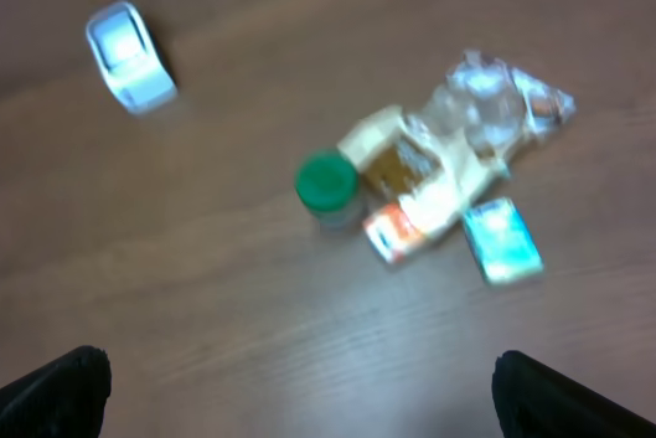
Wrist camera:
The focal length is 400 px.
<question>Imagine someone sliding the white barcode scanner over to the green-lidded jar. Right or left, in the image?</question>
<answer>Right.</answer>
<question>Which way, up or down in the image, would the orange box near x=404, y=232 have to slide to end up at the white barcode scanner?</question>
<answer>Up.</answer>
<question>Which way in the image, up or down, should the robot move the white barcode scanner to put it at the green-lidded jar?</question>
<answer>Down.</answer>
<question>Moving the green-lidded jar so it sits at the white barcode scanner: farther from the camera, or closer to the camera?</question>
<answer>Farther.</answer>
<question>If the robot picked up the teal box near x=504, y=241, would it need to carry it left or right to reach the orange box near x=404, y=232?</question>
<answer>Left.</answer>
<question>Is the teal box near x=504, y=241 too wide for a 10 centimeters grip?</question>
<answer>No.</answer>
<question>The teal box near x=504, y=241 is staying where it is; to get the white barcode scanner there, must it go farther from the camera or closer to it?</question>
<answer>Closer.</answer>
